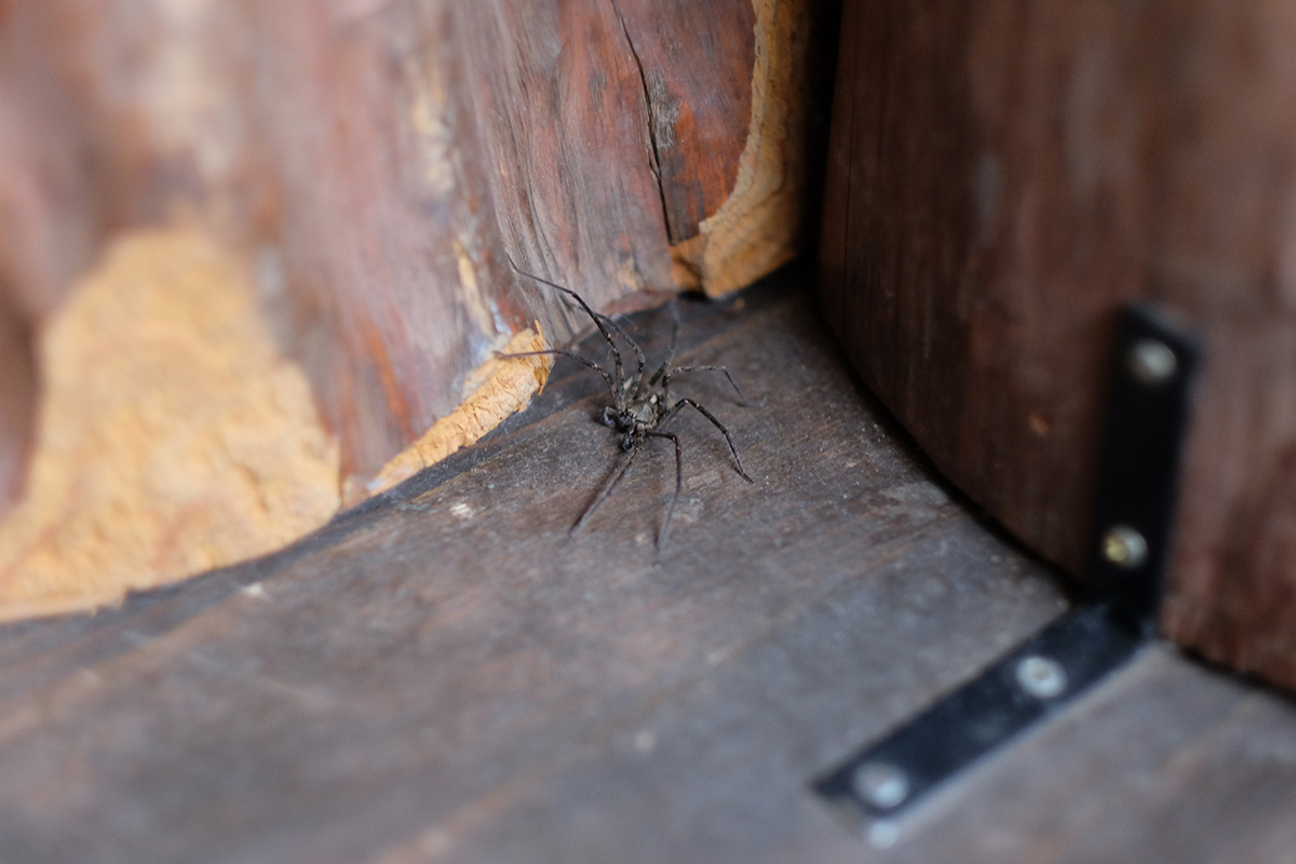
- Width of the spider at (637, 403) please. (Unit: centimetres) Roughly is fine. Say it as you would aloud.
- four centimetres
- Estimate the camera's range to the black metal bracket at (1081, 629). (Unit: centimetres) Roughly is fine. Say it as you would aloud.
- twenty-three centimetres
